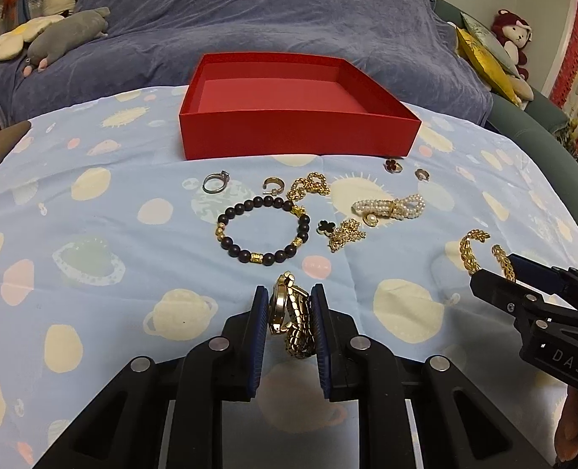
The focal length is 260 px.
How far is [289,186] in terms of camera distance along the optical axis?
220 millimetres

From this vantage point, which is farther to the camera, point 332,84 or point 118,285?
point 332,84

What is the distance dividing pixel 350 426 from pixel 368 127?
245 mm

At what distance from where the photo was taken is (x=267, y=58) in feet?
1.158

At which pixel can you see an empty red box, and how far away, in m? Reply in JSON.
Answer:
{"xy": [299, 133], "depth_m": 0.225}

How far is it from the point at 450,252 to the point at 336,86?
1.113 ft

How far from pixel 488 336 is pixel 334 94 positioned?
15.08 inches

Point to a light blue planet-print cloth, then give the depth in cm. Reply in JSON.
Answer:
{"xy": [80, 242], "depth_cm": 15.3}

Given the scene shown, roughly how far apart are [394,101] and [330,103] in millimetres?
101

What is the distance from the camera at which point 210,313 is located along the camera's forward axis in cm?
14.2

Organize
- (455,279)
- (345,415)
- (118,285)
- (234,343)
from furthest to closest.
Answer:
(455,279), (118,285), (345,415), (234,343)

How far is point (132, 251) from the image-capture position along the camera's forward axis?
0.158 metres

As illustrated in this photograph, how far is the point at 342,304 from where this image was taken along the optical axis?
15.7 cm

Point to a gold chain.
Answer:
[339, 231]

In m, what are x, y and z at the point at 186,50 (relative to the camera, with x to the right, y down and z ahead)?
(-0.313, -0.557, 0.601)

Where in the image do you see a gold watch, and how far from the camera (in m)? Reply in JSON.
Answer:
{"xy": [293, 318], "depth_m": 0.116}

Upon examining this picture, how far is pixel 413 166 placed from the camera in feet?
0.898

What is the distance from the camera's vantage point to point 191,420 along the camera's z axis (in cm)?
4.4

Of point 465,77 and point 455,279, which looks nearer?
point 455,279

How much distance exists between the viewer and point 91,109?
276 millimetres

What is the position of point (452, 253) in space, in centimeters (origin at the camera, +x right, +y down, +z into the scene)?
(14.4, 1.7, 19.7)
